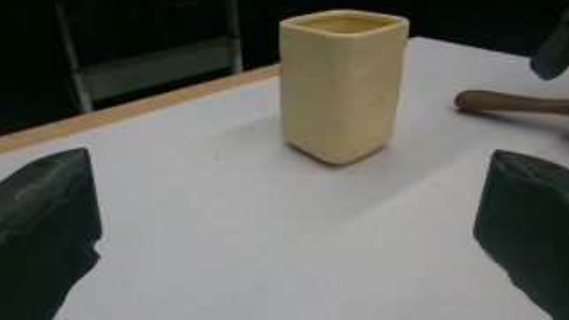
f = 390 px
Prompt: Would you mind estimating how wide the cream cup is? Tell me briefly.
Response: 0.099 meters wide.

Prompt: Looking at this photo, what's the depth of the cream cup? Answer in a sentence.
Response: The camera is 0.286 meters from the cream cup.

